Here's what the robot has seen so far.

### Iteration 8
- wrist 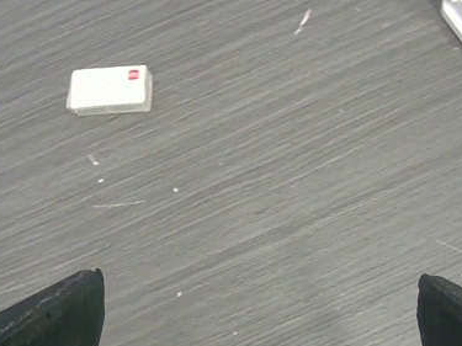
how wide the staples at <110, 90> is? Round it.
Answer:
approximately 3 cm
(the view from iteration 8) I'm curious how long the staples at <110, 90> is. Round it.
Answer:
approximately 6 cm

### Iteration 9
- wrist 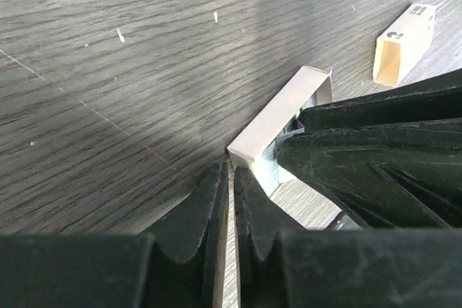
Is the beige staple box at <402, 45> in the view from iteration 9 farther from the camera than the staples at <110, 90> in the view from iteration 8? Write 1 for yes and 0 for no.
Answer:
0
